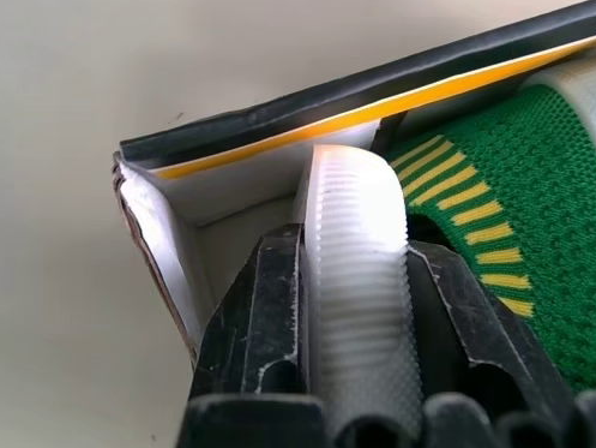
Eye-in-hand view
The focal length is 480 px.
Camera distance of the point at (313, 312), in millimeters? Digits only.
77
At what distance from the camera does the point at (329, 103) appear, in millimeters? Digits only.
81
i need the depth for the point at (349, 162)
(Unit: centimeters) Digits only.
9.6
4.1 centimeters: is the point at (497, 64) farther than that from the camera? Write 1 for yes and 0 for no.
1
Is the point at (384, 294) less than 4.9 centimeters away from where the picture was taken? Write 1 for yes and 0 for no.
0
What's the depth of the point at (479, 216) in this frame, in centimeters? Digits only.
10.0
